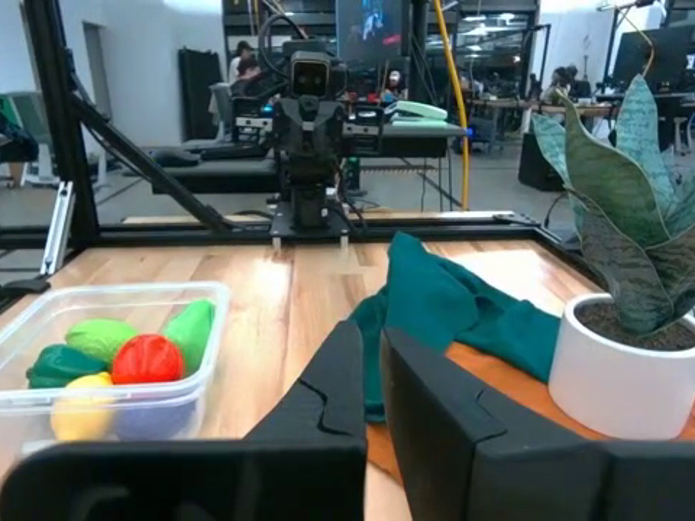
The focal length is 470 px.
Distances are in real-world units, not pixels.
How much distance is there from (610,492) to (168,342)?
377 millimetres

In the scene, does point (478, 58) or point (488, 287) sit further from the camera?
point (478, 58)

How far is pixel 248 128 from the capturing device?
0.594 m

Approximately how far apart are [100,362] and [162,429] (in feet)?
0.310

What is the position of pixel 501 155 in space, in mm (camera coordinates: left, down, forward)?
(-1782, -1220, 5560)

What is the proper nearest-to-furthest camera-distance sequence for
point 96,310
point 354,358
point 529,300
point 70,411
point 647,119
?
point 354,358 < point 70,411 < point 647,119 < point 96,310 < point 529,300

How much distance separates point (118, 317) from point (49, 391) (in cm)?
15.0

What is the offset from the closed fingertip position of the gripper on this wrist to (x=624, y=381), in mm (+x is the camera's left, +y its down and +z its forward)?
(-192, 67, 232)

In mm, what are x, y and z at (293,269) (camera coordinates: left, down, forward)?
(78, 14, 663)

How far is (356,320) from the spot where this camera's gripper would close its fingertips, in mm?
392

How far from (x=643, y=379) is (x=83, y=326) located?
1.437 ft

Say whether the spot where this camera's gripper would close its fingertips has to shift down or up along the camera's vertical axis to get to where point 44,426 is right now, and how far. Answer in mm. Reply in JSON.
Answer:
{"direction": "down", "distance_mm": 89}

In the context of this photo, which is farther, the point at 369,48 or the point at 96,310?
the point at 369,48

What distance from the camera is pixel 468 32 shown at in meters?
4.832

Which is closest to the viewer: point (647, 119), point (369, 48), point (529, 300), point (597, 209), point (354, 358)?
point (354, 358)

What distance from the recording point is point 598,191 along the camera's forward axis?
1.011 feet

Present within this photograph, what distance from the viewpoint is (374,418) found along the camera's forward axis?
0.064 metres

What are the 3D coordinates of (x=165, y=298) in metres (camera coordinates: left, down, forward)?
(0.169, 0.036, 0.423)

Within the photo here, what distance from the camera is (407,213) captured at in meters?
0.896

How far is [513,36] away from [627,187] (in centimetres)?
526.1

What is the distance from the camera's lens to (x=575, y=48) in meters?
4.756

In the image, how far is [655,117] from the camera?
0.346 meters

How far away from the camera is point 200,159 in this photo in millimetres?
1114

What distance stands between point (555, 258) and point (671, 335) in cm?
36.5

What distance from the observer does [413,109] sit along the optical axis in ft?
3.536

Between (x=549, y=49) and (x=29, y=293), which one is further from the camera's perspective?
(x=549, y=49)

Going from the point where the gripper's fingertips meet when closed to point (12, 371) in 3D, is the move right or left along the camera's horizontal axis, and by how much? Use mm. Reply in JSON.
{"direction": "left", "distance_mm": 257}
